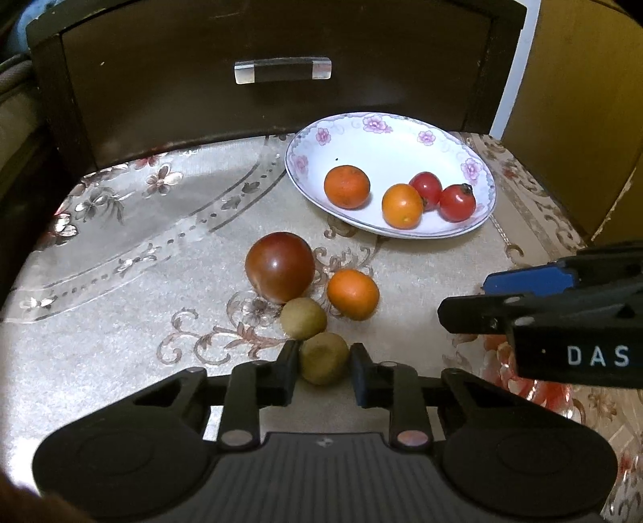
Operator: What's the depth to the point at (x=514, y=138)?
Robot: 0.718 meters
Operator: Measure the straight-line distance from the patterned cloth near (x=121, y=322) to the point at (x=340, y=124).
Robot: 0.266 meters
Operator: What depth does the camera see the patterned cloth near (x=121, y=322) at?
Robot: 0.170 meters
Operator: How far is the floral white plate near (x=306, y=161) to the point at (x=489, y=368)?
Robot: 0.218 meters
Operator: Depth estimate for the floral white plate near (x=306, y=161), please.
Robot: 0.249 meters
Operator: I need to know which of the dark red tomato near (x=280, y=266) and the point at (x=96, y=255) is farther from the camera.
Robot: The point at (x=96, y=255)
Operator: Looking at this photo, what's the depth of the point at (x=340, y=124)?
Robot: 0.277 meters
